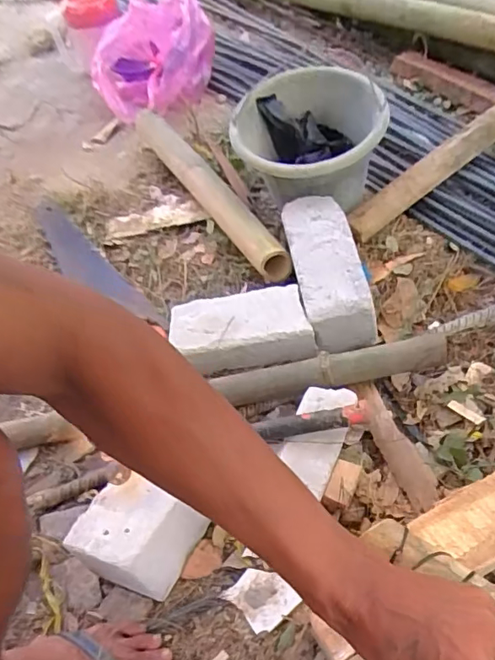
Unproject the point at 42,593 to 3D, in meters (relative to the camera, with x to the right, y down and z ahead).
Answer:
(-0.250, 0.331, 0.626)

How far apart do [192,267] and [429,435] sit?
21.10 inches

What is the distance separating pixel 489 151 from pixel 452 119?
0.615 ft

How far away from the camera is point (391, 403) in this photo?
0.737 m

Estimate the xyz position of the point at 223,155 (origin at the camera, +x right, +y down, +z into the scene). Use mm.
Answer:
(-27, -336, 1251)

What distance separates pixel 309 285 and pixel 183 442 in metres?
0.532

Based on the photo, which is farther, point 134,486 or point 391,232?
point 391,232

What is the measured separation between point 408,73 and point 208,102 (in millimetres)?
483

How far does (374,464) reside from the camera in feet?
2.188

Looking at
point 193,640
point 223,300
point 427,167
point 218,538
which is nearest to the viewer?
point 193,640

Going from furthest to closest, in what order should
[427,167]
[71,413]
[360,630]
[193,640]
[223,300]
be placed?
[427,167] > [223,300] > [193,640] > [71,413] > [360,630]

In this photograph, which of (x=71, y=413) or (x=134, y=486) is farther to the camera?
(x=134, y=486)

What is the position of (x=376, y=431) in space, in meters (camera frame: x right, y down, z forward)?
(0.182, 0.144, 0.684)

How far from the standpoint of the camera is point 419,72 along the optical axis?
1.349 meters

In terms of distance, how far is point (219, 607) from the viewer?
56.0 cm

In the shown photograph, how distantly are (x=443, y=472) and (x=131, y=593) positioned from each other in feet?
1.382

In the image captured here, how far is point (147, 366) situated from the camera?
1.071ft

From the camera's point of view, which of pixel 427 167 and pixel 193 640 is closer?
pixel 193 640

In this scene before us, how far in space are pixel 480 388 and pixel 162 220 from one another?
69.2 centimetres

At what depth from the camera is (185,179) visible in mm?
1149

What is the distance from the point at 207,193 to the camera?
3.632 ft

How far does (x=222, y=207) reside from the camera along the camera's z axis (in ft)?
3.472

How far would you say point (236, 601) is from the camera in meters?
0.563
